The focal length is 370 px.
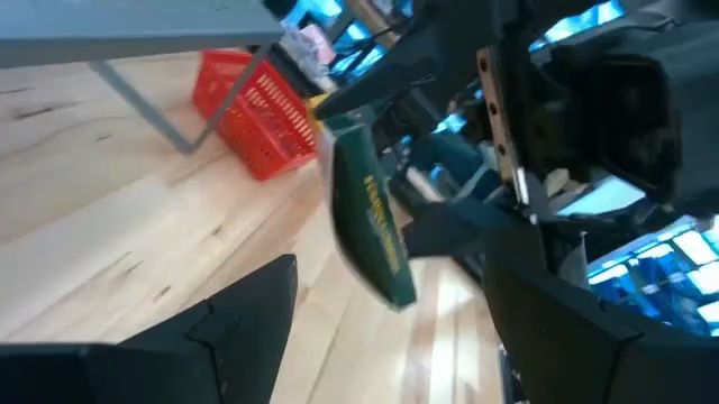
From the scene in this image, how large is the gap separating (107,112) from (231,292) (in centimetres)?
32.1

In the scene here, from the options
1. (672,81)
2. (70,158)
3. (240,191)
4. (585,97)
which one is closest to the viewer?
(672,81)

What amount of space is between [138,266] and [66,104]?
152mm

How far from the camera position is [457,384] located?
440 millimetres

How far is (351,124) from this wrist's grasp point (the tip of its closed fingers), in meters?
0.050

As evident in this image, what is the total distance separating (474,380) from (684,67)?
455 millimetres

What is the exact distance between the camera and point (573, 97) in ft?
0.470

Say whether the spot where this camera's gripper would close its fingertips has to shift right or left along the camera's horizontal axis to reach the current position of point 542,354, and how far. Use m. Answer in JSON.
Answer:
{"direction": "right", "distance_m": 0.029}

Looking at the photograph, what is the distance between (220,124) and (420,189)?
1.321 ft

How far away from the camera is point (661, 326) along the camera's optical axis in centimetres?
6.3

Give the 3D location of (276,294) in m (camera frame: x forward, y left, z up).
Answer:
(0.085, 0.020, -0.021)

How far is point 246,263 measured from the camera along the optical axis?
324 mm

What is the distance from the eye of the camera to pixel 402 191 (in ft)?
2.049

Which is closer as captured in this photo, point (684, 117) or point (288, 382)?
point (684, 117)

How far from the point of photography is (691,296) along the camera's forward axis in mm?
3508

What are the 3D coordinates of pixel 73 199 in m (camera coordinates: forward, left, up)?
(0.250, 0.200, 0.005)

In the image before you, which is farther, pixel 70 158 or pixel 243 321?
pixel 70 158

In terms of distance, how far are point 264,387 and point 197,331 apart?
0.090 ft

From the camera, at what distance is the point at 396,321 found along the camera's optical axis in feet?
1.409

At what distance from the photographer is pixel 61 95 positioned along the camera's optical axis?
29.0 cm

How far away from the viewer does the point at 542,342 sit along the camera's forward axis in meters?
0.078

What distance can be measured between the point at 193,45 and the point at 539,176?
0.193 meters

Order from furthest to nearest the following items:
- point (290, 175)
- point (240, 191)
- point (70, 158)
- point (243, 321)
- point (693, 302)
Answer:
point (693, 302)
point (290, 175)
point (240, 191)
point (70, 158)
point (243, 321)

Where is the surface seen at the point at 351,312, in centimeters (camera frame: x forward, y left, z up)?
(38.3, 1.1, -11.3)

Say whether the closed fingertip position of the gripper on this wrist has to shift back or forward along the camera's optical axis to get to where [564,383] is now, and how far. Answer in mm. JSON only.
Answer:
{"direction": "back", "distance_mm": 38}

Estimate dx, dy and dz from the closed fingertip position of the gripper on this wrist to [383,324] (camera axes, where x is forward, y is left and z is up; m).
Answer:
(0.298, -0.014, -0.115)

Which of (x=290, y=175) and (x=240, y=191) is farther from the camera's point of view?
(x=290, y=175)
